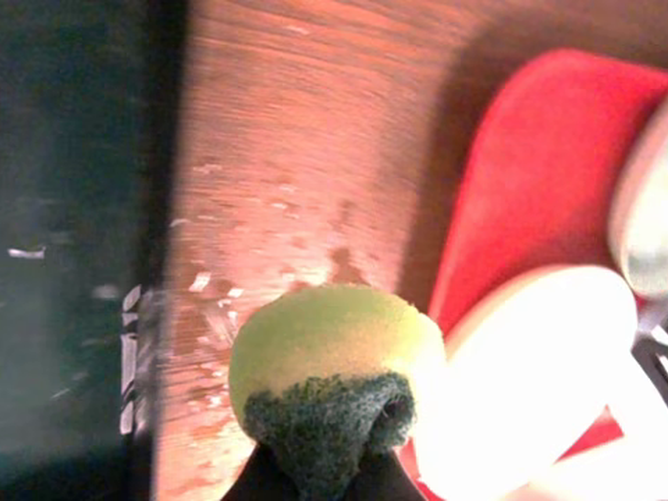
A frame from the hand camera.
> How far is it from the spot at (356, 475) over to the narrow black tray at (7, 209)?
roughly 5.9 inches
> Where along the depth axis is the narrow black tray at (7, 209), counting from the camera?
Roughly 5.9 inches from the viewpoint.
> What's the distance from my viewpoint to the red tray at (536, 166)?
I'd say 9.7 inches.
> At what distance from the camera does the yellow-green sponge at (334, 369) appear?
Roughly 2.9 inches from the viewpoint.
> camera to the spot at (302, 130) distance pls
I'd estimate 7.3 inches.
